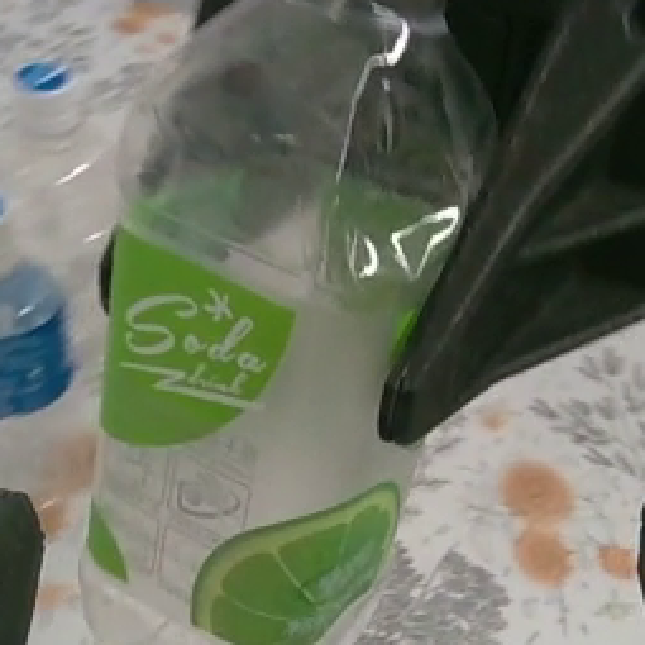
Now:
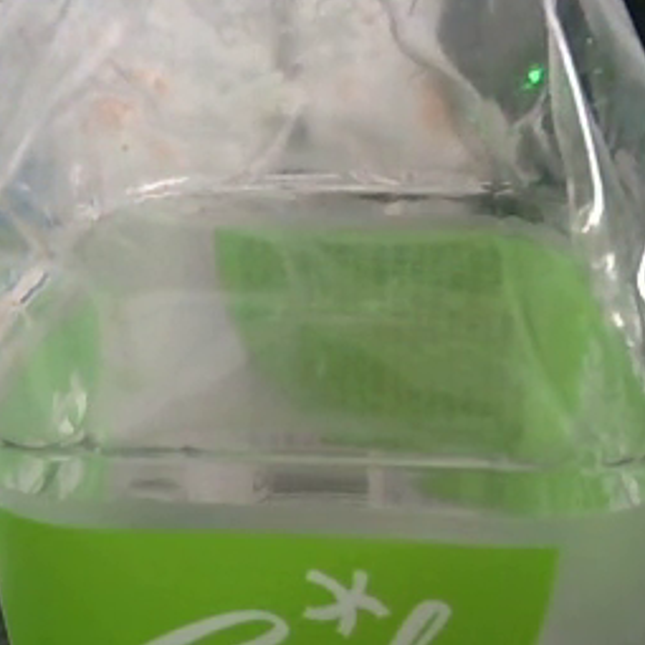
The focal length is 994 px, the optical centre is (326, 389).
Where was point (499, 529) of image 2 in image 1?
moved
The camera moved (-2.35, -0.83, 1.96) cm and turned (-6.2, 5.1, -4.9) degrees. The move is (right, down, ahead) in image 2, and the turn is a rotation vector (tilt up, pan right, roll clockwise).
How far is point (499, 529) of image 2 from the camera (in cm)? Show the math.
In image 1: it moved, so can't triangulate
Estimated depth ≈ 6.2 cm
